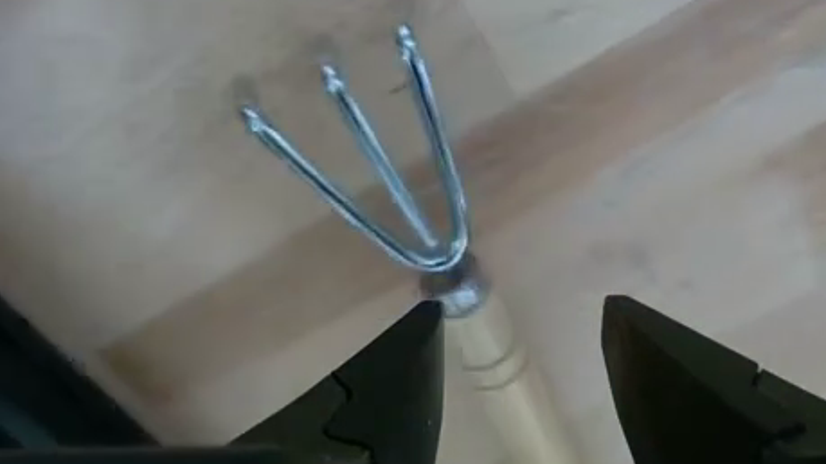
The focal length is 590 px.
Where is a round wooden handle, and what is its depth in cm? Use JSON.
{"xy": [493, 356], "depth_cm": 15.4}
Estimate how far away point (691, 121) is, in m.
0.149
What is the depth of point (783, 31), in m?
0.144
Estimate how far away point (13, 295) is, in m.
0.138
